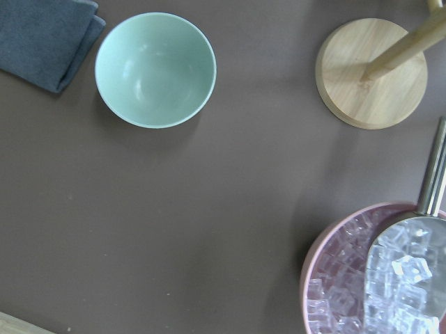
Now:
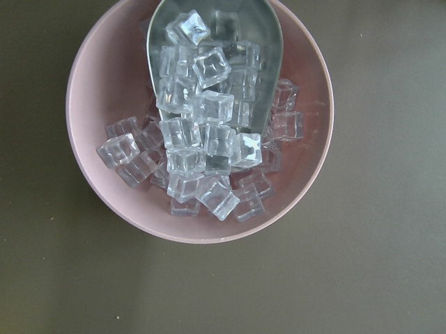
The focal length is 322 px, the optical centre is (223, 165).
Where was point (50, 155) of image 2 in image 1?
[233, 294]
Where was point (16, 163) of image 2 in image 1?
[204, 299]
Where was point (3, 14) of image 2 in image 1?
[209, 177]
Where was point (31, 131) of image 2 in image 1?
[219, 272]
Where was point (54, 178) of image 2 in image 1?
[234, 314]
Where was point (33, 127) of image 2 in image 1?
[222, 270]
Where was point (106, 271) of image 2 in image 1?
out of view
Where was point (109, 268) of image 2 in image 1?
out of view
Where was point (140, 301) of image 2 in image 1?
out of view
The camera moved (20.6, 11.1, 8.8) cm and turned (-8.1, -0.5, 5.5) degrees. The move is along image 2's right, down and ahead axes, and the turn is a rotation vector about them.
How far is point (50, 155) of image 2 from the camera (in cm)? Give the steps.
Match in image 1: (233, 294)
Lens distortion: small
With the camera's turn undone = (233, 294) rotated by (8.1, 0.5, -5.5) degrees = (245, 242)
Disparity in x = 245 - 50 = 195 px
Pixels from centre = 245 - 223 = 22 px
Depth = (focal length · move right - pixels from centre · move ahead) / disparity = (322 · 20.6 - 22 · 8.8) / 195 = (6633.2 - 193.6) / 195 = 6439.6 / 195 = 33.0 cm
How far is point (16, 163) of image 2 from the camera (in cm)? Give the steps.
Match in image 1: (204, 299)
Lens distortion: small
With the camera's turn undone = (204, 299) rotated by (8.1, 0.5, -5.5) degrees = (218, 249)
Disparity in x = 218 - 16 = 202 px
Pixels from centre = 218 - 223 = -5 px
Depth = (focal length · move right - pixels from centre · move ahead) / disparity = (322 · 20.6 - (-5) · 8.8) / 202 = (6633.2 - (-44)) / 202 = 6677.2 / 202 = 33.1 cm
